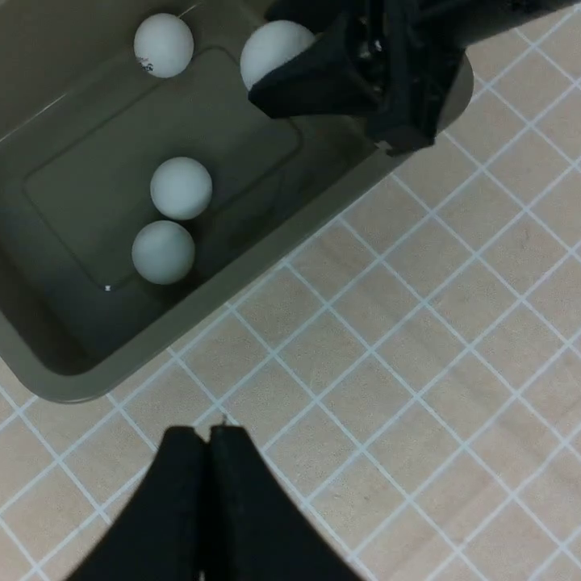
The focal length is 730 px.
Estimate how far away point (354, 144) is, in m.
0.486
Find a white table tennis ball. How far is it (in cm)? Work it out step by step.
Position in the image: (163, 43)
Edge pixels: (134, 45), (193, 45)
Apparent span = 193 − 134 = 59 px
Actual span ≈ 3.9 cm
Distance from the camera = focal length × actual span ÷ apparent span = 730 × 3.9 ÷ 59 = 48.3 cm
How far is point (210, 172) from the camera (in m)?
0.487
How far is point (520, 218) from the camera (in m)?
0.493
